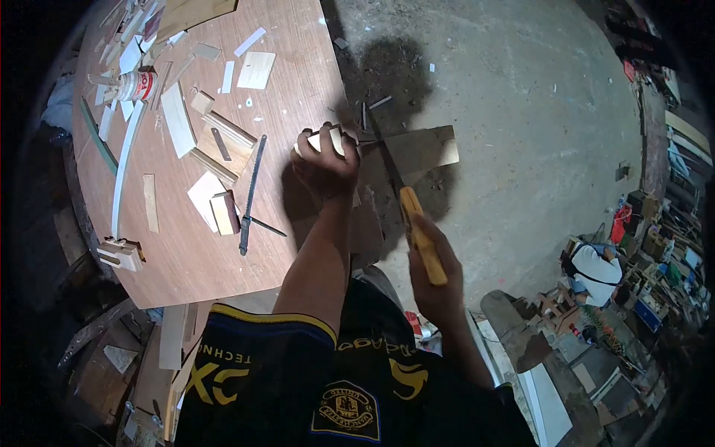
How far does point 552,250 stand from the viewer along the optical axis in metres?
1.769

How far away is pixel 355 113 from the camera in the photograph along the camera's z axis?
3.635 feet

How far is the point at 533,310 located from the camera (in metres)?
2.184

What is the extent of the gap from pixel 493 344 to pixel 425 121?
212.9 centimetres

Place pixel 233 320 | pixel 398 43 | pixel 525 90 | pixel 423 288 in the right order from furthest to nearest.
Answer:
pixel 525 90, pixel 398 43, pixel 423 288, pixel 233 320

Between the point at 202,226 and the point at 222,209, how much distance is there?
11.8cm

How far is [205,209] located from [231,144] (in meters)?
0.193

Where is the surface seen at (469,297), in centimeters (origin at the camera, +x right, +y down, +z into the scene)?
(86.9, 58.2, 181.4)

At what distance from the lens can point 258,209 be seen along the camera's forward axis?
50.4cm

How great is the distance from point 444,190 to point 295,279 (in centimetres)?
127.8

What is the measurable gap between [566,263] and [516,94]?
184.8cm

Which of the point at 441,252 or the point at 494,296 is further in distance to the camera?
the point at 494,296

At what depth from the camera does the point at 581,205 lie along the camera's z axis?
1.579m

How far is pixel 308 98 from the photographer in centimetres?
40.4

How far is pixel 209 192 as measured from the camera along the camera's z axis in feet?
1.517

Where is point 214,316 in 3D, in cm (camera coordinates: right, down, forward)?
(-15.3, 8.4, 17.5)

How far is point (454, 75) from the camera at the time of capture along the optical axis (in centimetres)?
103.3

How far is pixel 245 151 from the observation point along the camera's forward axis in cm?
43.7

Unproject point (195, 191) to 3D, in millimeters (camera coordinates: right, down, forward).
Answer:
(-450, -103, 456)

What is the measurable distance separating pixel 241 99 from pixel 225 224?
298 mm

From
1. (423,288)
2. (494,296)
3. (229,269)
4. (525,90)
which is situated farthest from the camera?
(494,296)

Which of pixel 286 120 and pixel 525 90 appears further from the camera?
pixel 525 90
